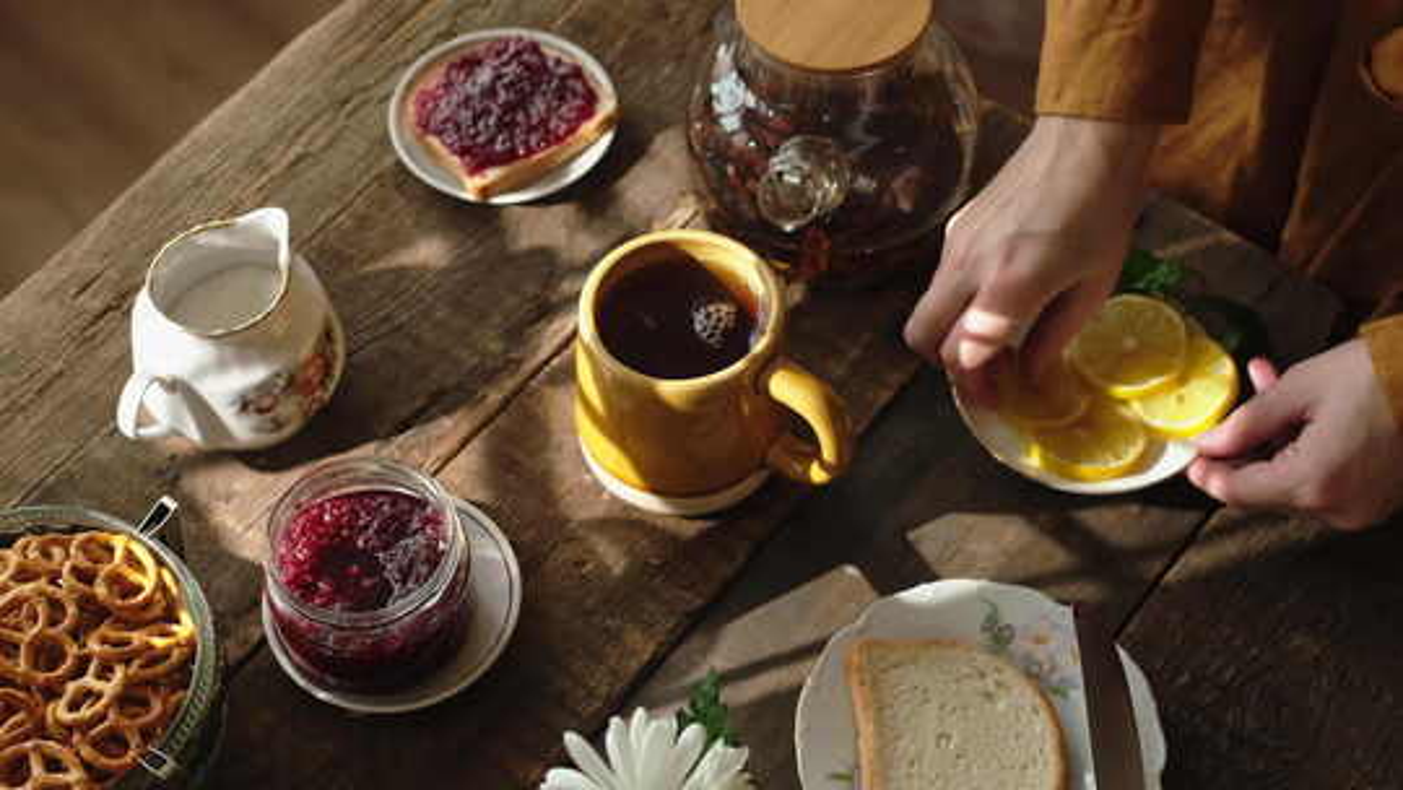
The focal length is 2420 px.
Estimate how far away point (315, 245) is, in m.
1.271
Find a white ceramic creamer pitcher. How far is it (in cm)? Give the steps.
Position in the image: (229, 339)
Opposite edges: (190, 440), (281, 211)
Span in pixels = sqrt((281 - 190)^2 + (440 - 211)^2) = 246 px
Actual span ≈ 11.8 cm
Depth = focal length * actual span / span in pixels = 2420 * 11.8 / 246 = 116.1 cm
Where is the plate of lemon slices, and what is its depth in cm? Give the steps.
Position in the image: (1110, 401)
Opposite edges: (988, 450), (1230, 357)
Span in pixels = sqrt((1230 - 988)^2 + (450 - 357)^2) = 259 px
Actual span ≈ 12.8 cm
Depth = focal length * actual span / span in pixels = 2420 * 12.8 / 259 = 119.6 cm
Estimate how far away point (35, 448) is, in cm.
119.9
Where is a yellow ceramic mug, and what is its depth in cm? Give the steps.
Position in the image: (705, 409)
Opposite edges: (585, 289), (819, 484)
Span in pixels = sqrt((819 - 585)^2 + (484 - 289)^2) = 305 px
Actual span ≈ 14.3 cm
Depth = focal length * actual span / span in pixels = 2420 * 14.3 / 305 = 113.5 cm
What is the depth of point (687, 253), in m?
1.149
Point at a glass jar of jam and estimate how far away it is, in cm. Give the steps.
Position in the image: (367, 575)
Opposite edges: (357, 458), (380, 689)
Span in pixels = sqrt((380 - 357)^2 + (689 - 458)^2) = 232 px
Actual span ≈ 10.5 cm
Depth = focal length * actual span / span in pixels = 2420 * 10.5 / 232 = 109.5 cm
